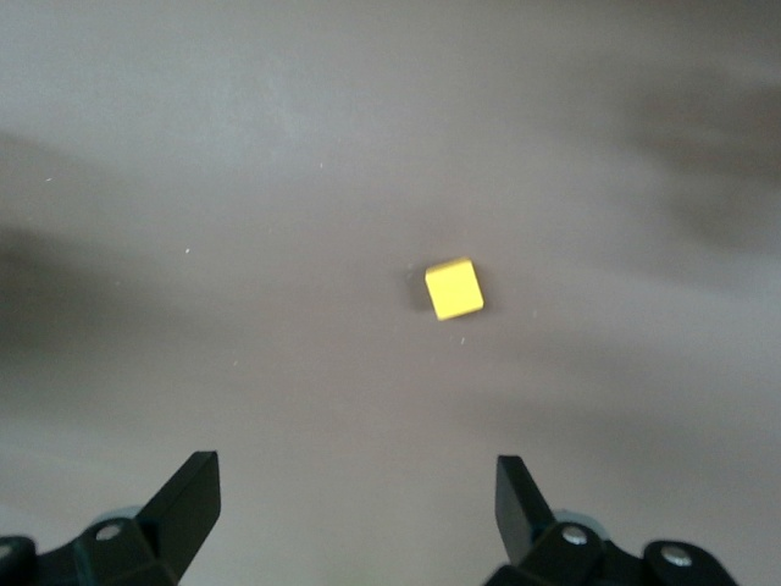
the yellow block at (452, 281), width
A) 0.049 metres
B) 0.029 metres
C) 0.085 metres
D) 0.017 metres
A
